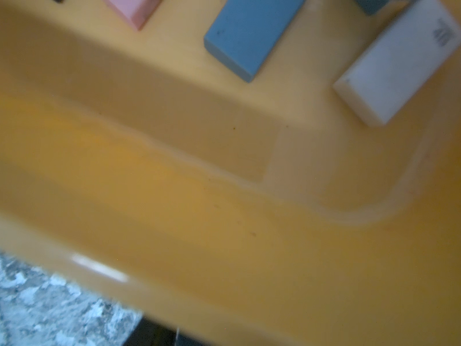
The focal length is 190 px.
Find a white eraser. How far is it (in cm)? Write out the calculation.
Position in the image: (398, 63)
Edge pixels: (377, 38), (424, 83)
Span in the image = √((424 - 377)² + (83 - 38)²) = 65 px
True span ≈ 2.4 cm
Distance from the camera = focal length · true span / span in the image = 190 · 2.4 / 65 = 7.0 cm
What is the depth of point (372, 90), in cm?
7.4
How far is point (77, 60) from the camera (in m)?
0.084
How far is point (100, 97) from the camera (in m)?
0.085
